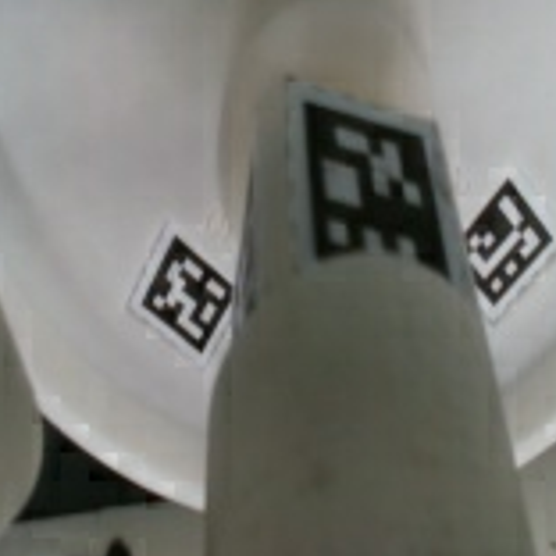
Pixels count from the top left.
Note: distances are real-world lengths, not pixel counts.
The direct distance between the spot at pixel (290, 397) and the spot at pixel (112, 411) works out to 11.9 centimetres.
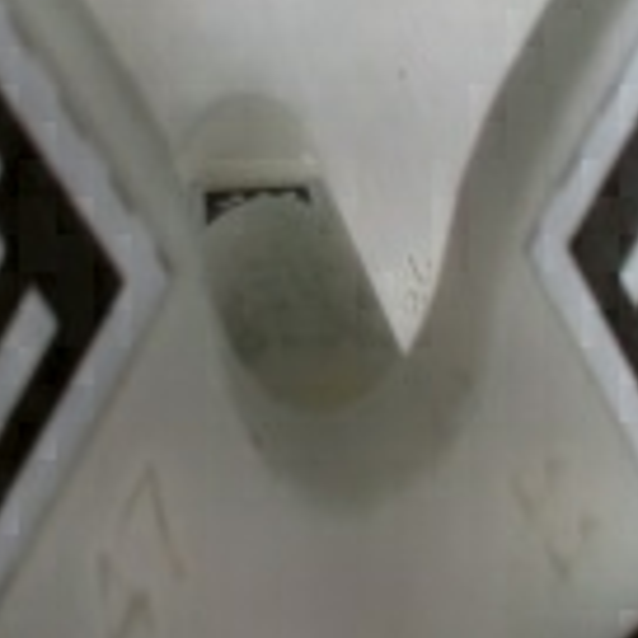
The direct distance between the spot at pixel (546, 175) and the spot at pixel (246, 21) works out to 11.8 centimetres.
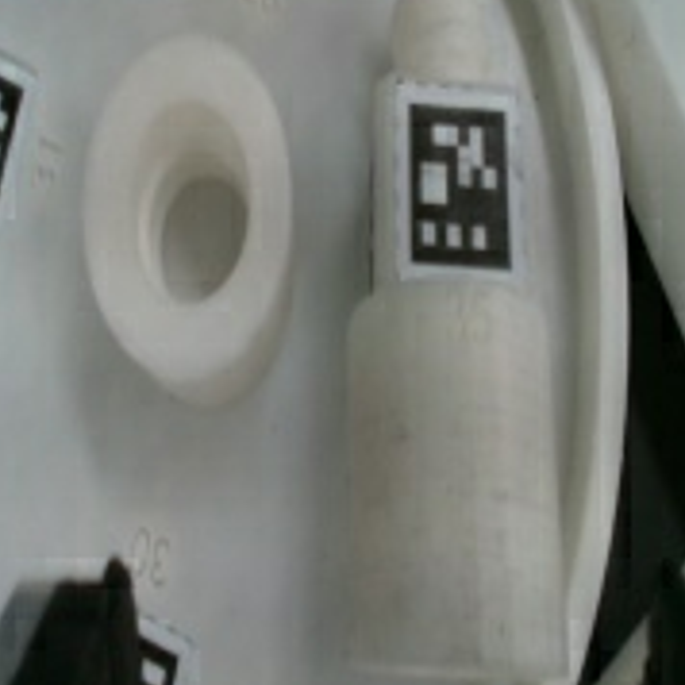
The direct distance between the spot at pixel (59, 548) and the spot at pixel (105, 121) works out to 5.8 centimetres.
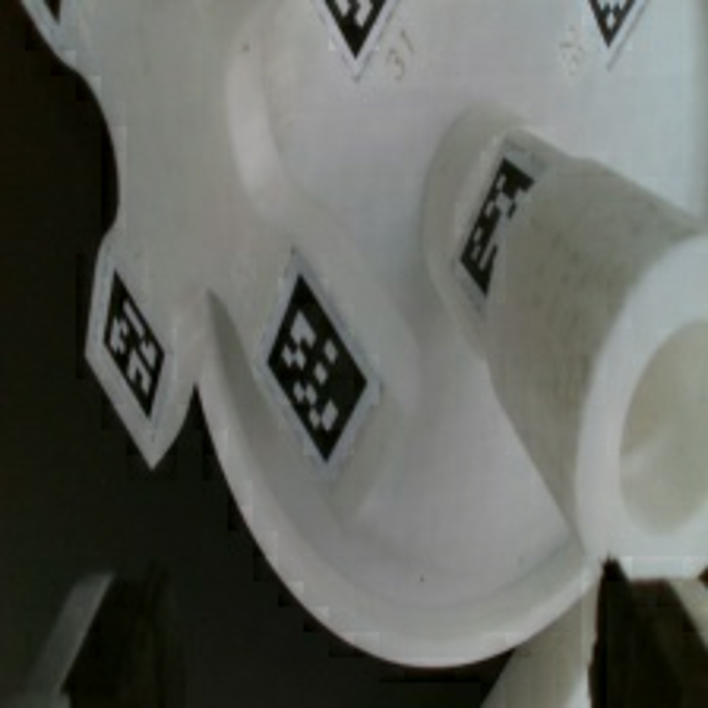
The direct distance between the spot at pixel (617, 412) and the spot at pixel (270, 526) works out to 11.6 centimetres.
